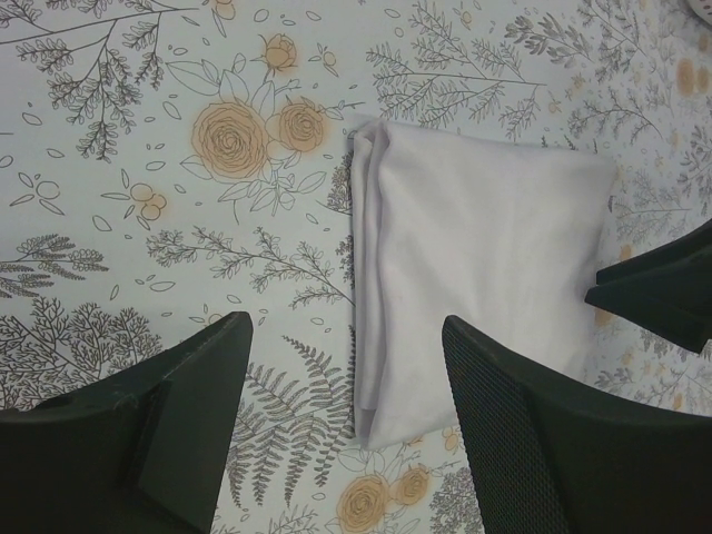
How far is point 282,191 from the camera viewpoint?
0.24m

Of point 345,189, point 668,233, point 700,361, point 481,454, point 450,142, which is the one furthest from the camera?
point 700,361

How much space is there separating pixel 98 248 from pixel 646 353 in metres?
0.52

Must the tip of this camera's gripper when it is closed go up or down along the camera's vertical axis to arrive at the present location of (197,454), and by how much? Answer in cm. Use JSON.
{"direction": "down", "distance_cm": 2.4}

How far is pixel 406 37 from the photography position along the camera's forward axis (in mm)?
272

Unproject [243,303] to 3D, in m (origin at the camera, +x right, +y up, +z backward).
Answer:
(-0.055, -0.017, -0.231)

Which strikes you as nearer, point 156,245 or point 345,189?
point 156,245

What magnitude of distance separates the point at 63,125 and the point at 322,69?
13.3 centimetres

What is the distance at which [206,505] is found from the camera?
0.11 m

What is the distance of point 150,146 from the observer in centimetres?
20.3

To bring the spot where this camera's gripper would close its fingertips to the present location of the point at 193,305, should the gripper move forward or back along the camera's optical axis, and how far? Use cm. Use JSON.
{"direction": "forward", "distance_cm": 6.9}

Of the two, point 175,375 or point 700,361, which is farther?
point 700,361

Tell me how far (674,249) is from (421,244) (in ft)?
0.69

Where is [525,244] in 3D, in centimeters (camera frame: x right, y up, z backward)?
(13.2, 2.0, -32.2)

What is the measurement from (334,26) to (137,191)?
14.4 cm

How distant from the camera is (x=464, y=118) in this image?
30.1 centimetres

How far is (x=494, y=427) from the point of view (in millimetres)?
95

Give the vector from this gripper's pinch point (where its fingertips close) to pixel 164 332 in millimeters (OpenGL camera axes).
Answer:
(-88, -12, -63)

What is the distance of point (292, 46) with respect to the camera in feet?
0.77

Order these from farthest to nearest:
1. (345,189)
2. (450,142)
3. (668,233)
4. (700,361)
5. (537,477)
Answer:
(700,361) > (668,233) > (450,142) > (345,189) > (537,477)

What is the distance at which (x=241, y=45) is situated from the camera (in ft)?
0.72

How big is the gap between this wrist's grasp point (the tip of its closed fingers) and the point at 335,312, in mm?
112

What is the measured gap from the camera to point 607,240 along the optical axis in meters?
0.40

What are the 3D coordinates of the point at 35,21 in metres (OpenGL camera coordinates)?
(-0.129, 0.103, -0.178)

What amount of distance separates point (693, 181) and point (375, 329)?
44.9cm

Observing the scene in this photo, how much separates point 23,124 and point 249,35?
4.42 inches

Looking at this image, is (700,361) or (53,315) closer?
(53,315)
